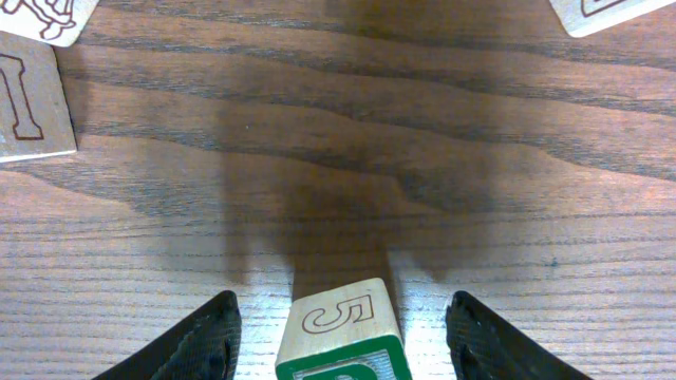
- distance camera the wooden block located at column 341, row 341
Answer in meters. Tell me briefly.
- I'd say 0.079 m.
